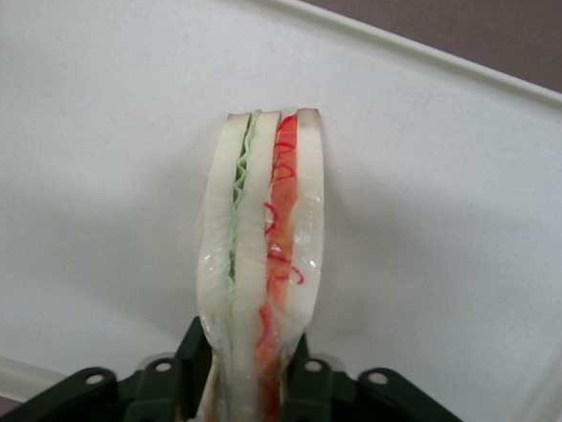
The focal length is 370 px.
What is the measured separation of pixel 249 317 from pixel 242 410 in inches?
1.23

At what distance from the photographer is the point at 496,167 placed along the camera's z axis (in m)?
0.193

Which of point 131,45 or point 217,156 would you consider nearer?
point 217,156

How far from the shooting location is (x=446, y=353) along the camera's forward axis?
22.1 centimetres

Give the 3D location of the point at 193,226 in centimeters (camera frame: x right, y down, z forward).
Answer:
(-4.9, 0.9, 20.8)

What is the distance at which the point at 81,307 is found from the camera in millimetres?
225

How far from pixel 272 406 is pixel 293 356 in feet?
0.062

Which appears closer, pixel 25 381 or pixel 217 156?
pixel 217 156

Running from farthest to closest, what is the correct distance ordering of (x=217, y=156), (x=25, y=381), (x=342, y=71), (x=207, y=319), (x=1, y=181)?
(x=25, y=381) > (x=1, y=181) > (x=342, y=71) > (x=217, y=156) > (x=207, y=319)

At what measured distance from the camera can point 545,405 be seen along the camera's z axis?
0.227 m

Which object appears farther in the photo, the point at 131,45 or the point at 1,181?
the point at 1,181

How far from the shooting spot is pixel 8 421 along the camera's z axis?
0.091 m

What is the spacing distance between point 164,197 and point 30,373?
0.153m

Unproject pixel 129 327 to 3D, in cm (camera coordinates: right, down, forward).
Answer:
(-9.3, 7.1, 22.6)

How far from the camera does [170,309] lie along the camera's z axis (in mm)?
222

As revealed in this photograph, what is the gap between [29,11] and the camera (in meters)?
0.184

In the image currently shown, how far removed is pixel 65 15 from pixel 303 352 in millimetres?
192

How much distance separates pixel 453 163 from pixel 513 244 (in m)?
0.058

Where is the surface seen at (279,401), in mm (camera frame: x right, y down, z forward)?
(-1, 65, 126)

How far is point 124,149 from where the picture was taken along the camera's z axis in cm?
19.9

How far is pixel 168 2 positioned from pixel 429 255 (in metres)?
0.187

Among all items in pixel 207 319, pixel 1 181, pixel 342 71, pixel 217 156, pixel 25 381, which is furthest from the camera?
pixel 25 381

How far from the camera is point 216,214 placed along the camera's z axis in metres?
0.147
